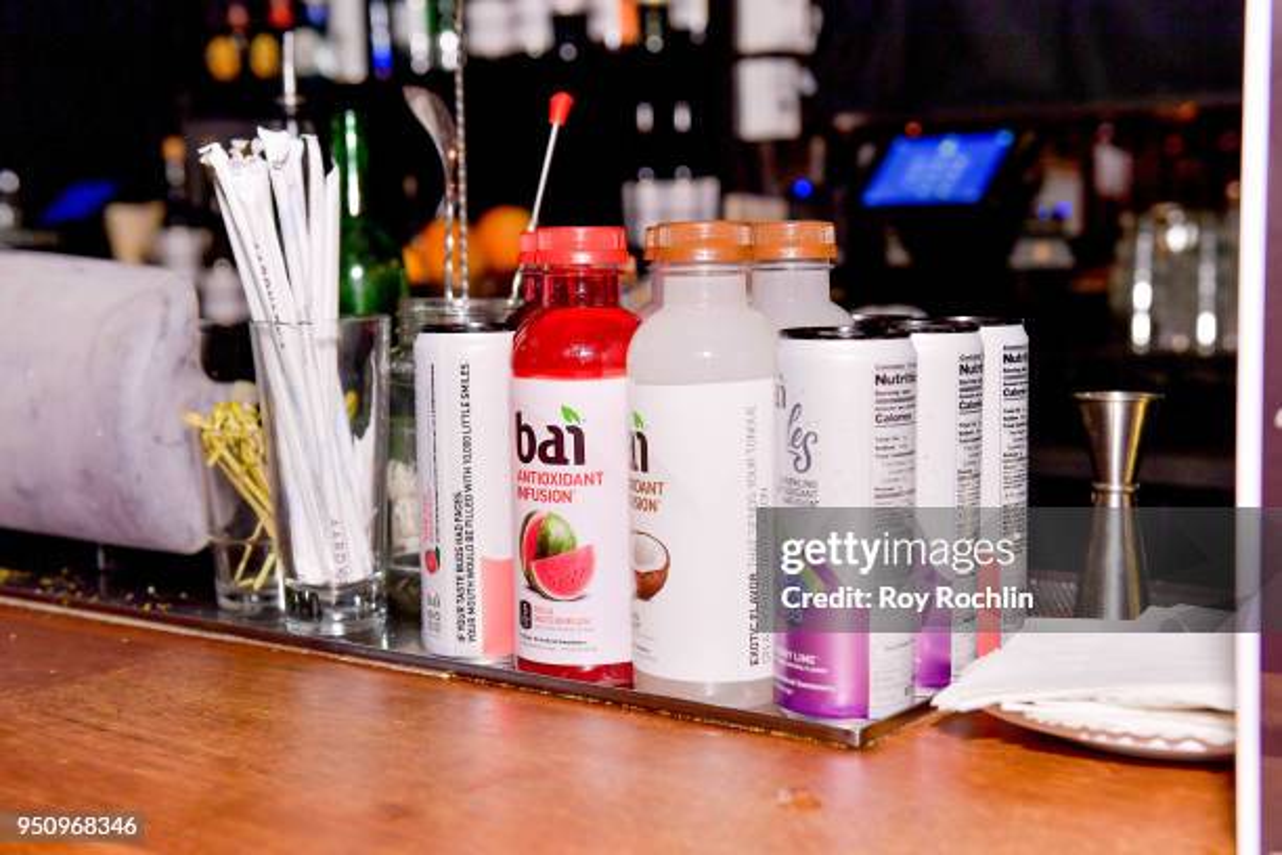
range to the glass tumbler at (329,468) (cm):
109
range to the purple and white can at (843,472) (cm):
92
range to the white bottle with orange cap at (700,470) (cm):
94
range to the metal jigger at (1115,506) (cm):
104
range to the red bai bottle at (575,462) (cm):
99
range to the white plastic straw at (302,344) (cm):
109
